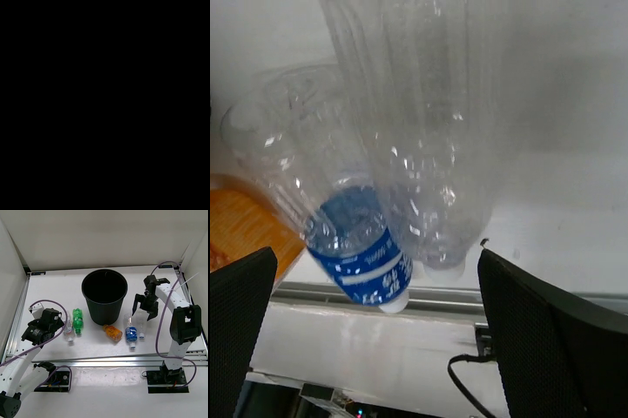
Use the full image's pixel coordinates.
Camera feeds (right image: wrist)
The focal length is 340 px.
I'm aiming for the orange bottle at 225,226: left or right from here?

For the orange bottle at 225,226, it's left.

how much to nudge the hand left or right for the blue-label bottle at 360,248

0.5 in left.

